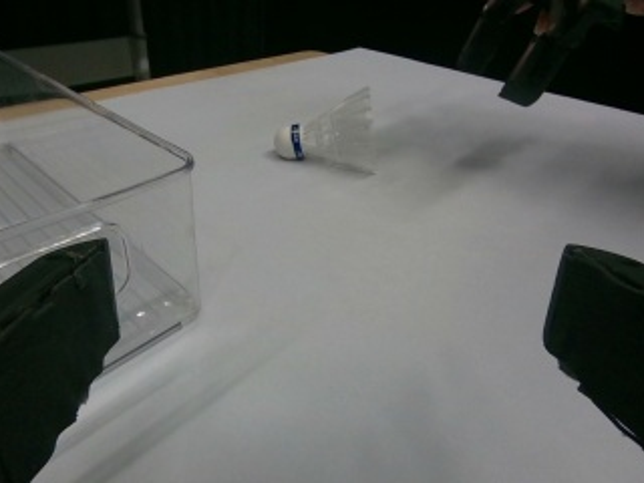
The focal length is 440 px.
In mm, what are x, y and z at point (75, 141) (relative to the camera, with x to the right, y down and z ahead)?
(-137, -55, 232)

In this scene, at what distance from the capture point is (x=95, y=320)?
78mm

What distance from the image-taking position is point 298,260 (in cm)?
24.6

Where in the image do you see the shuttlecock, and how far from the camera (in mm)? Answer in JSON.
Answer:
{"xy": [327, 129], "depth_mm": 350}

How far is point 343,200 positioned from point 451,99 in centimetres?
28.8

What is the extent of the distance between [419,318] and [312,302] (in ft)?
0.174

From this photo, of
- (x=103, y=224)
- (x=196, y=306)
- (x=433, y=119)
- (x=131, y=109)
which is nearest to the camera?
(x=103, y=224)

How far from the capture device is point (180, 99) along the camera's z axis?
0.436 metres

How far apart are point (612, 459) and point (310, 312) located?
13.1cm

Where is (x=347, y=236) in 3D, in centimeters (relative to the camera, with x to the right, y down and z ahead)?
(1.5, -0.3, 27.1)

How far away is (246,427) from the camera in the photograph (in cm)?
16.2

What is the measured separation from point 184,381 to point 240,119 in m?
0.289

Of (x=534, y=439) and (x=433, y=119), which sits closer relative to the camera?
(x=534, y=439)

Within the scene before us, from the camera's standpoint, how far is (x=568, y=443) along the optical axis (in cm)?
17.3

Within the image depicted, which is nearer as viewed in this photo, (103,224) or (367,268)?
(103,224)

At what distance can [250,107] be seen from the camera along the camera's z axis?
43.4cm

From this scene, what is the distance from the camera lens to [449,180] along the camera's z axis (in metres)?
0.350

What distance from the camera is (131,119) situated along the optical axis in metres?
0.388
